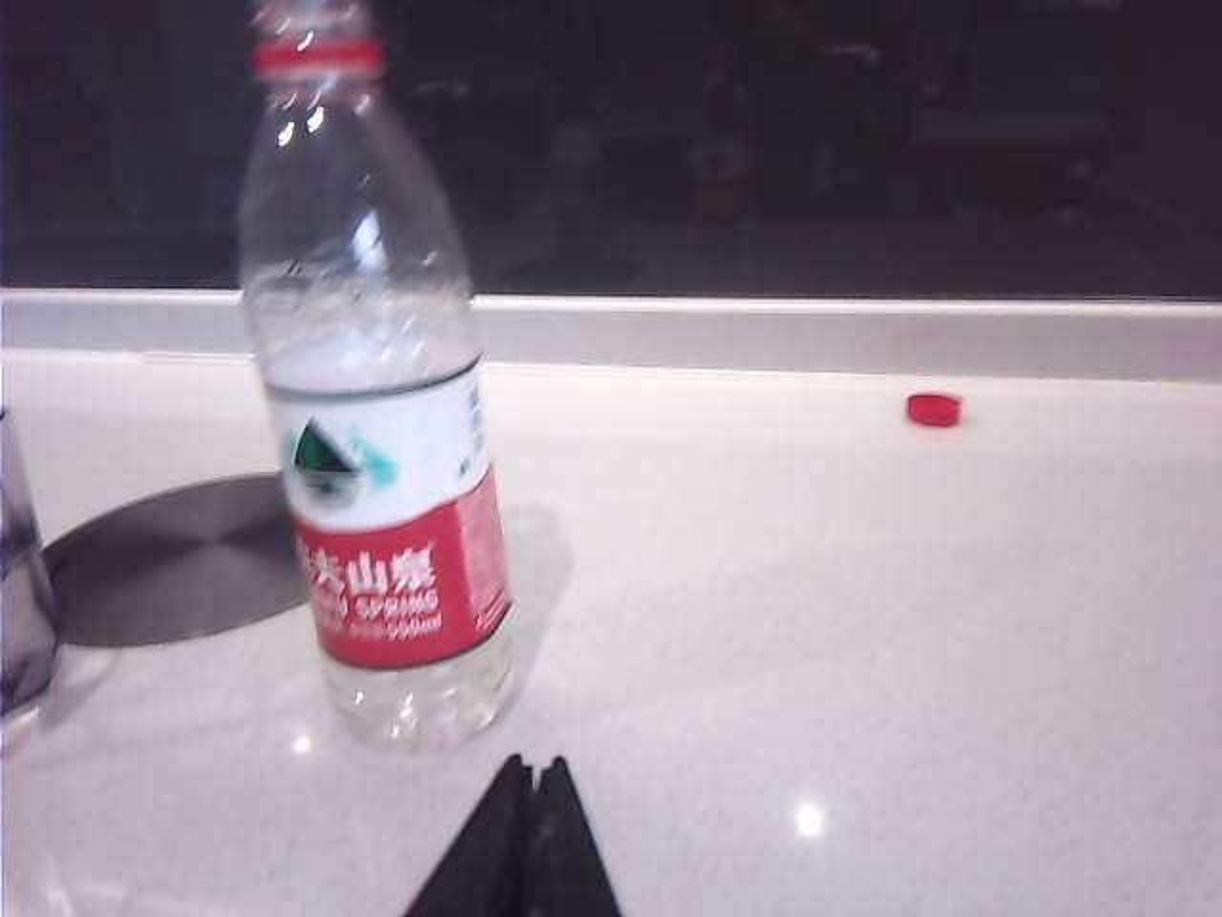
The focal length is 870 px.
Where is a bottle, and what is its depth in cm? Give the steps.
Position in the image: (354, 266)
Edges: (266, 392), (478, 346)
Size in pixels = √((478 - 266)² + (392 - 346)²) = 217 px
True size ≈ 5.9 cm
Distance = focal length · true size / size in pixels = 870 · 5.9 / 217 = 23.7 cm
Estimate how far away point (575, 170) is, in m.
0.66
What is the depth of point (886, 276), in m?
0.64
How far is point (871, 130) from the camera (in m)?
0.60
